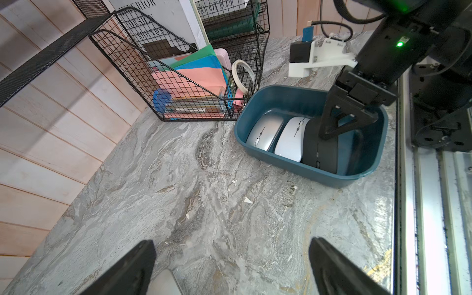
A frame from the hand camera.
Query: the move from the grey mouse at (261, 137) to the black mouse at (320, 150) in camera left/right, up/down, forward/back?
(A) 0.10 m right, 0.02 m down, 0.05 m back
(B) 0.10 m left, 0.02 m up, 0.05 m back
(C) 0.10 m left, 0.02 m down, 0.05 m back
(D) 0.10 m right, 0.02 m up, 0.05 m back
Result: A
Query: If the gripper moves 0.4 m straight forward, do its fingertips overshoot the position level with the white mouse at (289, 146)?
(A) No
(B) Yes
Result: B
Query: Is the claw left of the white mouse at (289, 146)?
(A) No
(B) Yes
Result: B
